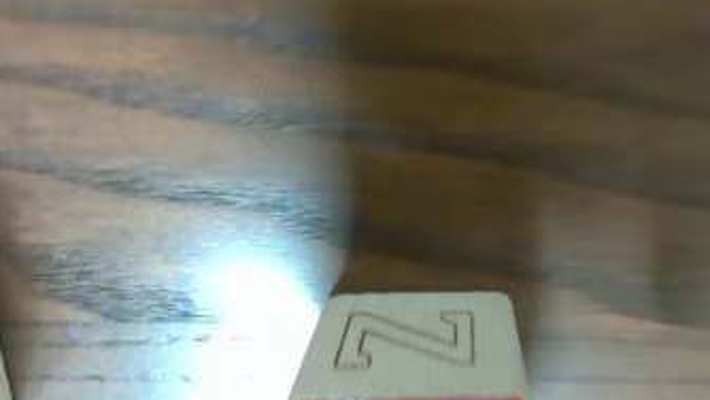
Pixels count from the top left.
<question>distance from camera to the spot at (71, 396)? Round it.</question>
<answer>approximately 12 centimeters</answer>
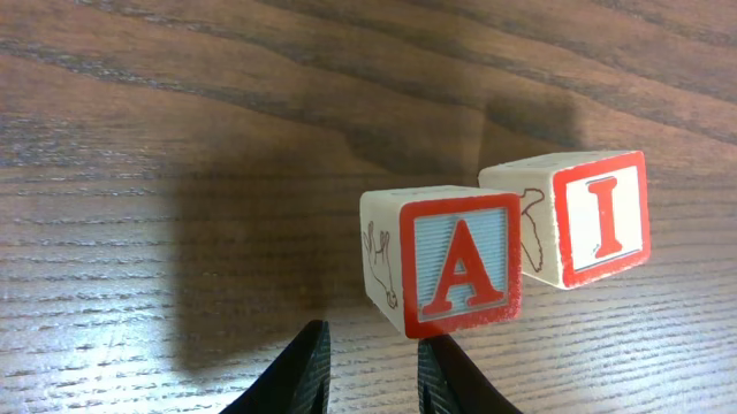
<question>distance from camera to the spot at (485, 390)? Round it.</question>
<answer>approximately 6 centimeters</answer>
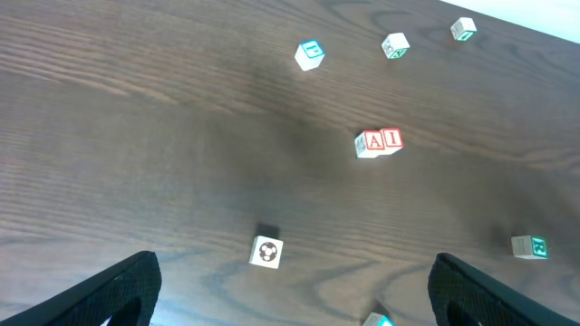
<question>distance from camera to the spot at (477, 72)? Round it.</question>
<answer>approximately 56 centimeters</answer>
